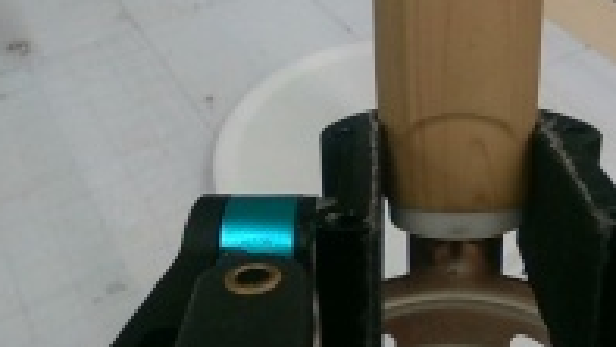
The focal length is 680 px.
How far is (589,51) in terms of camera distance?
45.2cm

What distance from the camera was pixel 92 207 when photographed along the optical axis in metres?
0.384

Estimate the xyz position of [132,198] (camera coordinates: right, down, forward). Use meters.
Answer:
(-0.094, 0.013, 0.386)

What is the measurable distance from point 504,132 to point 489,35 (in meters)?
0.014

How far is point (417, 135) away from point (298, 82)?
34.0cm

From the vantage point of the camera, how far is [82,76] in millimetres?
471

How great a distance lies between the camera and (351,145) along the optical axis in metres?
0.094

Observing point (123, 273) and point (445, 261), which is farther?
point (123, 273)

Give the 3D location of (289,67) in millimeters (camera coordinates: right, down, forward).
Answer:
(-11, -69, 444)

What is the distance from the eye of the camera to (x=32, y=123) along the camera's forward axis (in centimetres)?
44.1

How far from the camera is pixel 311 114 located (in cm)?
40.8

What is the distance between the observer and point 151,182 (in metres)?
0.395

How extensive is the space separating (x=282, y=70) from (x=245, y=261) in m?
0.380

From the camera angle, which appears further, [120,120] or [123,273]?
[120,120]

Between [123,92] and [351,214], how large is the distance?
0.404 metres

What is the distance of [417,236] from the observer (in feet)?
0.340

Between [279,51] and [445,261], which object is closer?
[445,261]
